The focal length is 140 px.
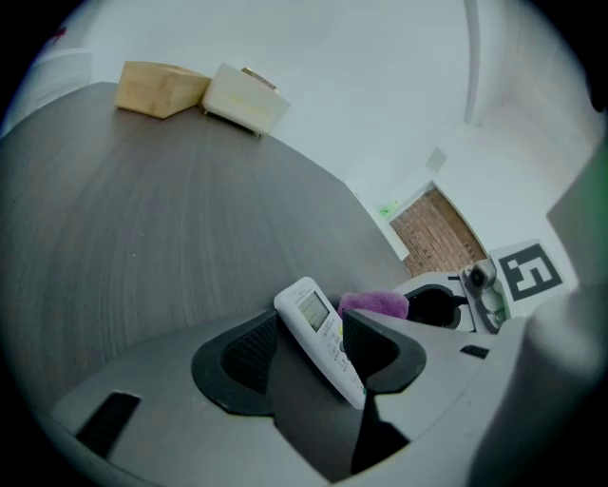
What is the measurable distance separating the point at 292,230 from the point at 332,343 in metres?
0.142

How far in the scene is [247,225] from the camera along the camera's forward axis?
147 millimetres

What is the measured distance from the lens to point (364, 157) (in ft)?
2.500

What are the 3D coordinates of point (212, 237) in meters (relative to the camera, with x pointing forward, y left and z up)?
(0.112, 0.082, 0.003)

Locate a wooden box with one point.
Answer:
[161, 87]

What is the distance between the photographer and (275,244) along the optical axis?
0.159 meters

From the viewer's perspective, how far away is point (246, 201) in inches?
6.63

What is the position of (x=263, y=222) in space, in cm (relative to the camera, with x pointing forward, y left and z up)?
(16.7, 5.1, 2.3)

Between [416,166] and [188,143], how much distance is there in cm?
164.4

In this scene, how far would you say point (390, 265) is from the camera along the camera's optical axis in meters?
0.447

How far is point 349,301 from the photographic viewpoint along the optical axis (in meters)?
0.142

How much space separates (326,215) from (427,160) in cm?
159.0

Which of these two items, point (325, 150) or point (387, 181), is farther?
point (387, 181)

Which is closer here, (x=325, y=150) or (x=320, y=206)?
(x=320, y=206)

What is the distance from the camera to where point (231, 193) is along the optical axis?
15.8 cm

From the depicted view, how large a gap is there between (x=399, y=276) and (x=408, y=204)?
1.399 metres

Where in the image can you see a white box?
(246,98)

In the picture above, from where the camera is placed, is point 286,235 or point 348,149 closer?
point 286,235

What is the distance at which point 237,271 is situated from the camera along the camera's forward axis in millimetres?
111

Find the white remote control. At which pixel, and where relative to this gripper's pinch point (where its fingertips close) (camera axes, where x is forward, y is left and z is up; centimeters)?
(318,331), offset (-1.1, -0.1, -1.5)
